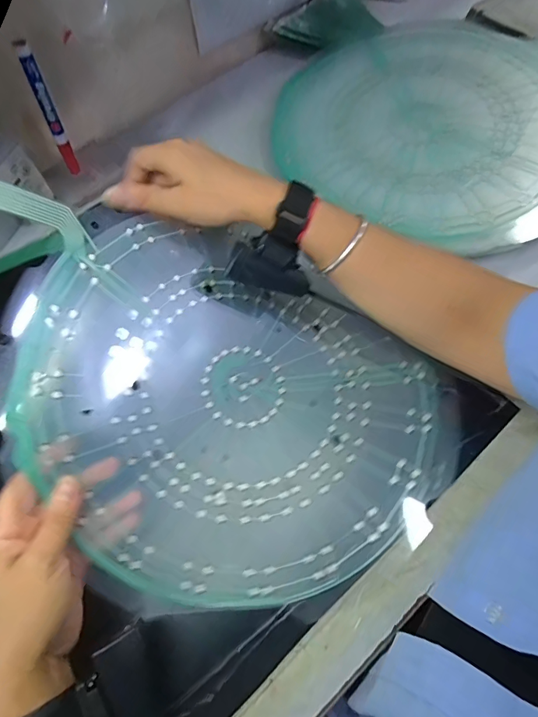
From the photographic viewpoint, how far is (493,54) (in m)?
0.522

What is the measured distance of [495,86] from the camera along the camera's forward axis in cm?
50.0

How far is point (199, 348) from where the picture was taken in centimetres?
35.8

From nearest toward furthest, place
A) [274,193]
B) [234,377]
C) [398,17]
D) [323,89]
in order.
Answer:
1. [274,193]
2. [234,377]
3. [323,89]
4. [398,17]

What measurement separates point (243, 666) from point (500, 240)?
438 millimetres

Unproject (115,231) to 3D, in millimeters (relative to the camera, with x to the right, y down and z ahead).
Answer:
(-126, -104, 334)

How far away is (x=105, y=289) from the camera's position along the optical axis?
321mm

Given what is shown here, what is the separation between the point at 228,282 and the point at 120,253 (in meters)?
0.096

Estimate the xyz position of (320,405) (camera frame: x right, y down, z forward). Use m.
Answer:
(0.046, 0.043, 0.368)

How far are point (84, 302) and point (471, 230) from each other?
14.57 inches

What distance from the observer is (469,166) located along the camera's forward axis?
0.454m

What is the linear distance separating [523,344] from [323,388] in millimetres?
161

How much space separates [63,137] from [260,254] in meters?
0.312

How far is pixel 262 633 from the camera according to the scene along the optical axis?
0.952 feet

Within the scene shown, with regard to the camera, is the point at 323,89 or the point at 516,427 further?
the point at 323,89

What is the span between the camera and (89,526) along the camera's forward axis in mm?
295

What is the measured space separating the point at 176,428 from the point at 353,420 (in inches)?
6.07

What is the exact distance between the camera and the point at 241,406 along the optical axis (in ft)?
1.173

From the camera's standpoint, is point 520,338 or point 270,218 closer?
point 520,338

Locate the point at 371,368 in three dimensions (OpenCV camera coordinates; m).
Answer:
(0.096, 0.010, 0.381)

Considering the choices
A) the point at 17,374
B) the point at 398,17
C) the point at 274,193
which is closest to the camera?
the point at 17,374

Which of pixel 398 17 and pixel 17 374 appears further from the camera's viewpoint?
pixel 398 17

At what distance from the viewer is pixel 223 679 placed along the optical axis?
280 mm
